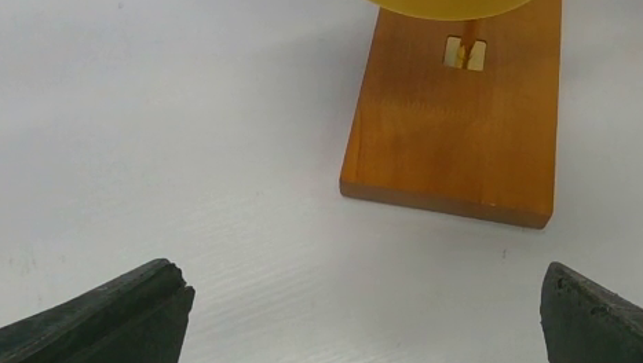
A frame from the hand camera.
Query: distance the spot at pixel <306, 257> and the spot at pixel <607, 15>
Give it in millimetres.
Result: 278
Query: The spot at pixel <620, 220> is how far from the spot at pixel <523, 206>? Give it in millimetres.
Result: 65
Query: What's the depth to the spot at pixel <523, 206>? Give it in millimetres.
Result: 323
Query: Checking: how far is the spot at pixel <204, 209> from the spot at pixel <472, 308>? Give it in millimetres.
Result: 164
